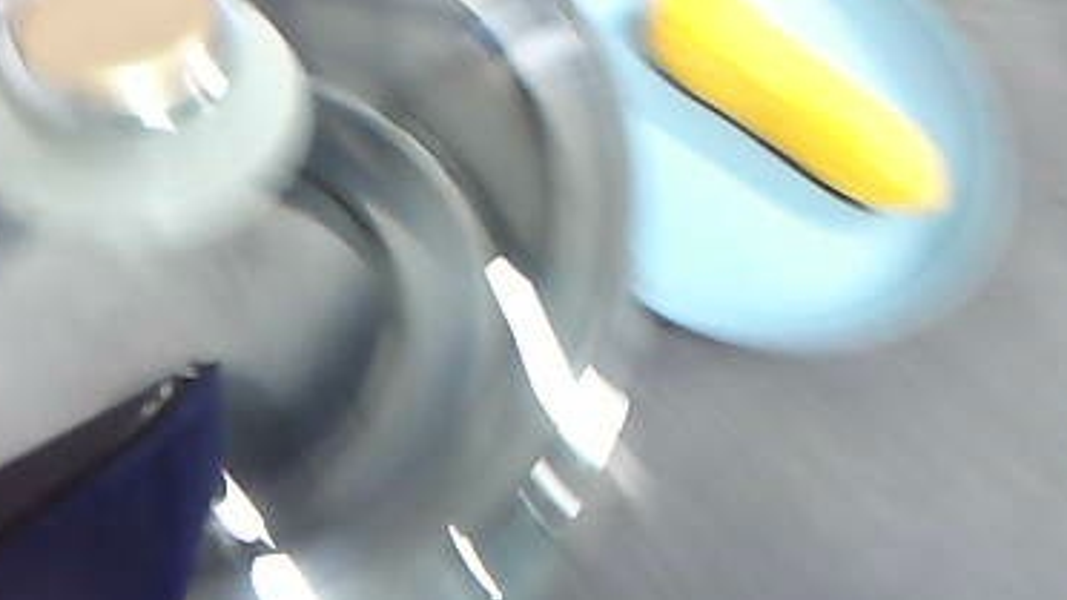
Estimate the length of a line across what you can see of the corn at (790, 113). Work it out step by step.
Actual size ~ 3.9 cm
Edges: (768, 144), (828, 63)
Apparent size = sqrt((828 - 768)**2 + (144 - 63)**2) = 101 px
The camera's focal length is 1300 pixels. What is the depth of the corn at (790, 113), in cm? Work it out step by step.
Distance = focal length * actual size / apparent size = 1300 * 3.9 / 101 = 50.2 cm
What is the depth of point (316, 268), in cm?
41.9
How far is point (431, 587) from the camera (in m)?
0.087
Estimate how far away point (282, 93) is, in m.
0.292
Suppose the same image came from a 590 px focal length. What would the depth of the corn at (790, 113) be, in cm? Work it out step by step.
Distance = focal length * actual size / apparent size = 590 * 3.9 / 101 = 22.8 cm
